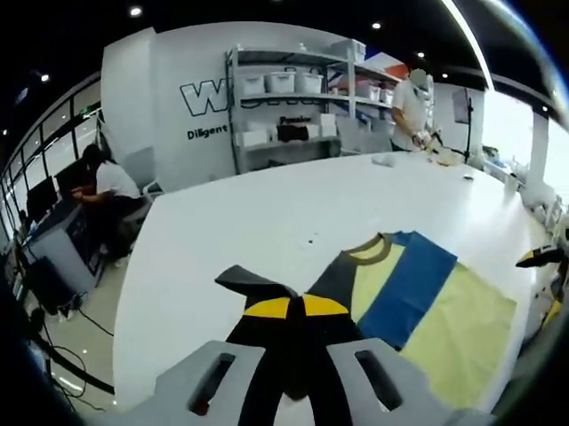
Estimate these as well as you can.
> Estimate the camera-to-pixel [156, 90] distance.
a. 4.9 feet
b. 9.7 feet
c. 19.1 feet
a
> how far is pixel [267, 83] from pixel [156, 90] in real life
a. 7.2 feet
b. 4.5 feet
b
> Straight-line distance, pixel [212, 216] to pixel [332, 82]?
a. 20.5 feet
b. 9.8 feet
b
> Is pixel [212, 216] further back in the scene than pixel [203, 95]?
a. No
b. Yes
a
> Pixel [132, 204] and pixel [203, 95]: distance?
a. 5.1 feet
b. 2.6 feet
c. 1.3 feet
a
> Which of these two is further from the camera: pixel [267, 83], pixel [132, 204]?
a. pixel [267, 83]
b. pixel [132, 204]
a
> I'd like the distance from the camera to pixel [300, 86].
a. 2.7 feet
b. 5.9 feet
b
